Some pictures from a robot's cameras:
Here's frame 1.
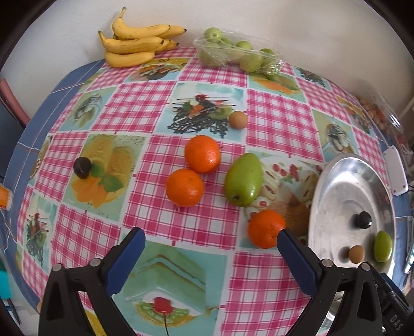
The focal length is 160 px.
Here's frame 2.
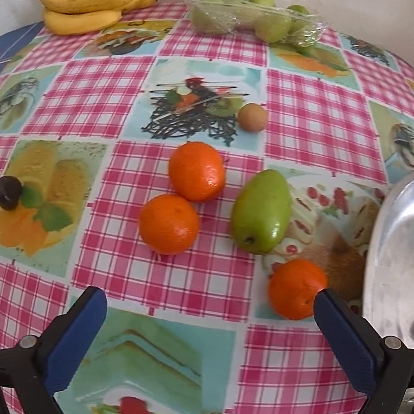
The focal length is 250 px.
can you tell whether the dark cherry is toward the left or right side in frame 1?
left
